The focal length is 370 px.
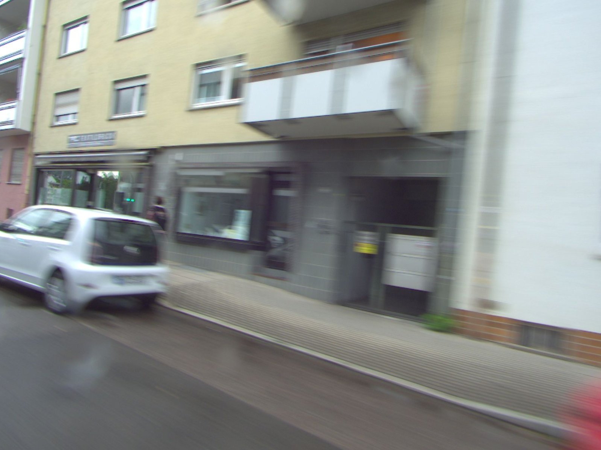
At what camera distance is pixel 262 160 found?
9.30 meters

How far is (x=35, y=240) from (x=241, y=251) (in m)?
4.60

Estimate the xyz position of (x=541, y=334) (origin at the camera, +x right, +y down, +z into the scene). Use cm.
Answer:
(399, 175, 608)

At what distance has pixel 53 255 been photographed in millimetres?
5253

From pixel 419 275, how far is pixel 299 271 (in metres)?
2.65

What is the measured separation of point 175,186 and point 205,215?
58.3 inches

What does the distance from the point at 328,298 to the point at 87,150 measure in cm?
1078

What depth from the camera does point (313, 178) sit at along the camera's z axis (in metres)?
8.49

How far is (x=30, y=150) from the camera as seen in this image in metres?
15.6

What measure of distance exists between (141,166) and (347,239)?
6.91 meters

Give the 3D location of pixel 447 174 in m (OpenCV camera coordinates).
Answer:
(2.76, -0.90, 6.96)

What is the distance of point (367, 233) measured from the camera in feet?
32.0

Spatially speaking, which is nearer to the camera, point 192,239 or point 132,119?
point 192,239

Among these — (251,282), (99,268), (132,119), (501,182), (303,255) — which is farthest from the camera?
(132,119)

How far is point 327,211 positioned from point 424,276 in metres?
2.44

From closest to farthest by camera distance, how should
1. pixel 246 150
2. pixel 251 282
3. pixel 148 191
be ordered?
pixel 251 282 → pixel 246 150 → pixel 148 191

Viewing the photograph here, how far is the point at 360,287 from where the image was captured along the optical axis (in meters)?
9.68

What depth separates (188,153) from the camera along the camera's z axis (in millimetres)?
10756

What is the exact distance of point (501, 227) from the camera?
21.0 ft

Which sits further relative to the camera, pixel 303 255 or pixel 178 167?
pixel 178 167

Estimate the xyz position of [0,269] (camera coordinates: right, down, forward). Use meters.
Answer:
(-4.85, 0.70, 6.00)

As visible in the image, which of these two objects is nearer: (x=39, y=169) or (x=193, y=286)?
(x=193, y=286)

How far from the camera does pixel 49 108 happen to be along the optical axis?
15148 mm
